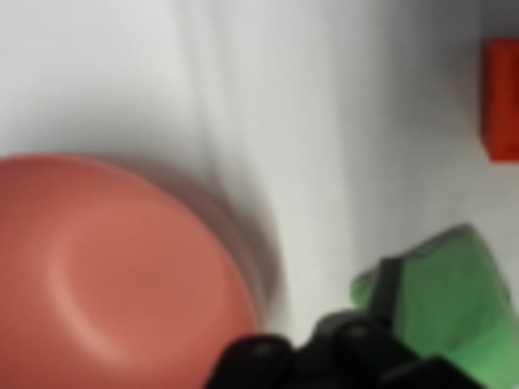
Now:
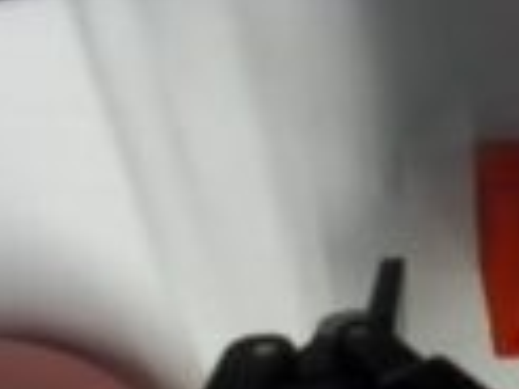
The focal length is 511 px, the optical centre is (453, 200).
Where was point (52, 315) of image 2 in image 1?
[165, 156]
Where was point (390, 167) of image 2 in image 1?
[421, 52]
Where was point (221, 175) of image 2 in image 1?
[301, 53]
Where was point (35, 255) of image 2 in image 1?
[159, 108]
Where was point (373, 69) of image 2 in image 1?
out of view
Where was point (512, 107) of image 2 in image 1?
[508, 13]
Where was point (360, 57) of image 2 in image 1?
out of view
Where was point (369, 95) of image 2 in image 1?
out of view
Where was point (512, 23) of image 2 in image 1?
out of view
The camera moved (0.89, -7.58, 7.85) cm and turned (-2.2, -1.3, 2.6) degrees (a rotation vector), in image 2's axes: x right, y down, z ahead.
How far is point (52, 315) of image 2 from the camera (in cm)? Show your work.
Match in image 1: (165, 156)
Lens distortion: small
Corrected for the turn = (165, 156) rotated by (2.2, 1.3, -2.6) degrees = (177, 150)
Disparity in y = 150 - 315 = -165 px
Pixels from centre = 150 - 200 = -50 px
Depth = (focal length × move down - pixels from centre × move ahead) / disparity = (511 × (-7.58) - (-50) × 7.85) / (-165) = (-3873.38 - (-392.5)) / (-165) = -3480.88 / (-165) = 21.1 cm
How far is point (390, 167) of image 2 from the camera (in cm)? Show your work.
Match in image 1: (421, 52)
Lens distortion: small
Corrected for the turn = (421, 52) rotated by (2.2, 1.3, -2.6) degrees = (425, 32)
Disparity in y = 32 - 167 = -135 px
Pixels from centre = 32 - 200 = -168 px
Depth = (focal length × move down - pixels from centre × move ahead) / disparity = (511 × (-7.58) - (-168) × 7.85) / (-135) = (-3873.38 - (-1318.8)) / (-135) = -2554.58 / (-135) = 18.9 cm
